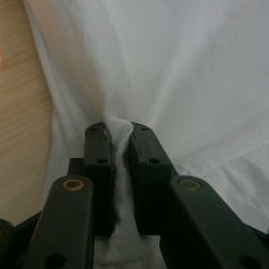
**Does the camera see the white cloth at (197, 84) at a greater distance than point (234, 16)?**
No.

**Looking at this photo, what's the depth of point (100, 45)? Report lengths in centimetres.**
11.9 centimetres.

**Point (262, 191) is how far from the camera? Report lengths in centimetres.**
9.8 centimetres.

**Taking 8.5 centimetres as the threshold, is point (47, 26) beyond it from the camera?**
Yes.

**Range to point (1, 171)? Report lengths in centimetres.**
10.6 centimetres.

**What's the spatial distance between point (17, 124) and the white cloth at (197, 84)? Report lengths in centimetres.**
8.7 centimetres.

